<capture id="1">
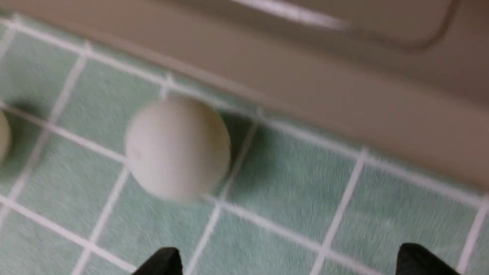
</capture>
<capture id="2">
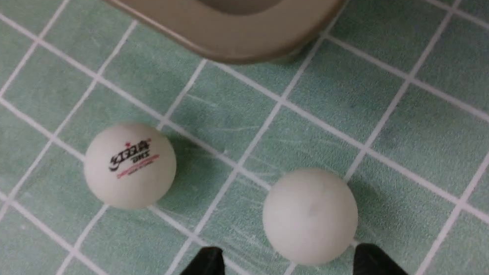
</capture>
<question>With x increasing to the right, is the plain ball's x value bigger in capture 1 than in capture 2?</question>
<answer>no</answer>
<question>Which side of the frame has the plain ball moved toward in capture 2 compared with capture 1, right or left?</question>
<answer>right</answer>
